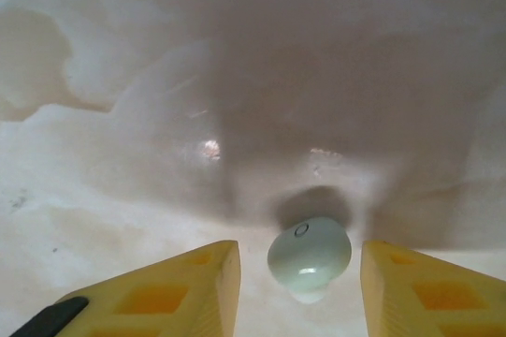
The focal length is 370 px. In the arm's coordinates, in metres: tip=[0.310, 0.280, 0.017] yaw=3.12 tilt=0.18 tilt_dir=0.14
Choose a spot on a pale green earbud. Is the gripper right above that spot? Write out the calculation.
Pale green earbud: at (310, 255)
Where the gripper would land: (301, 258)
Offset right in the picture ≈ 0.003 m
Offset up in the picture ≈ 0.007 m
Picture right, in the arm's axes = (cos(yaw), sin(yaw)) = (cos(3.12), sin(3.12)) = (-1.000, 0.022)
Picture up, in the arm's axes = (-sin(yaw), cos(yaw)) = (-0.022, -1.000)
Move = offset right × picture right + offset up × picture up = 0.003 × (-1.000, 0.022) + 0.007 × (-0.022, -1.000) = (-0.003, -0.007) m
Goal = tip + move = (0.310, 0.280) + (-0.003, -0.007) = (0.307, 0.273) m
Length of the move = √((-0.003)² + (-0.007)²) = 0.008 m
Lined up (within 0.02 m)? 0.008 < 0.02, so yes
